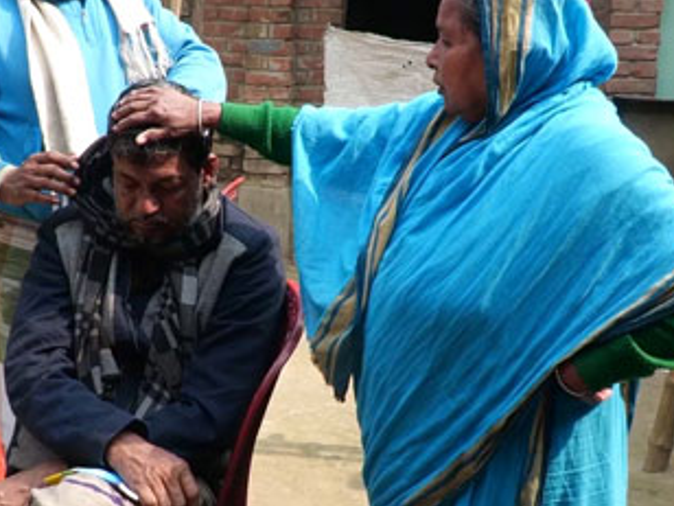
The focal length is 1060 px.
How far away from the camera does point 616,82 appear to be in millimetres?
6988

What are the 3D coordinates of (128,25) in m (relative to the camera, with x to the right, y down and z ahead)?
(-0.48, -0.52, 2.41)

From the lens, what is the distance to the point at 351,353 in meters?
2.01

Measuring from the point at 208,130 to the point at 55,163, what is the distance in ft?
1.01

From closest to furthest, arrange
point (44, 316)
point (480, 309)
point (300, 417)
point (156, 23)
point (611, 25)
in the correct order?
point (480, 309)
point (44, 316)
point (156, 23)
point (300, 417)
point (611, 25)

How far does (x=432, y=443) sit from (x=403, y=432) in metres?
0.07

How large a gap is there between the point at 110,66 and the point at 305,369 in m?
3.20

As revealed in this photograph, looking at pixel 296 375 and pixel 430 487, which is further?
pixel 296 375

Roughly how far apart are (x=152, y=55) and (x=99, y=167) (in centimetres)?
44

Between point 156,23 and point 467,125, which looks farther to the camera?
point 156,23

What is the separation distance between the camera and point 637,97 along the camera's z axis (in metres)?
6.94

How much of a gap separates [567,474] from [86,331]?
0.99m

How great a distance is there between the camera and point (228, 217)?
87.4 inches

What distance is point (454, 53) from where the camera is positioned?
1.86 meters

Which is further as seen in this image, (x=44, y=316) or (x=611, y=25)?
(x=611, y=25)

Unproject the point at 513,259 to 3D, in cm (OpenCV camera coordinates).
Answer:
(29, 1, 175)

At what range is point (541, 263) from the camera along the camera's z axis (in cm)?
173

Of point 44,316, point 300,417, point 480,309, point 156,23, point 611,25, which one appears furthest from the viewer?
point 611,25

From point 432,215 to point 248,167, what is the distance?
5.78m

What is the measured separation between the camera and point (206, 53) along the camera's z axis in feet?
8.61

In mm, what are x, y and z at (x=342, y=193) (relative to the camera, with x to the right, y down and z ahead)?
(10, -118, 2120)

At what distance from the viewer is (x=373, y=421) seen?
197cm

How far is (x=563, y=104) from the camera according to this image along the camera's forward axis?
1817mm
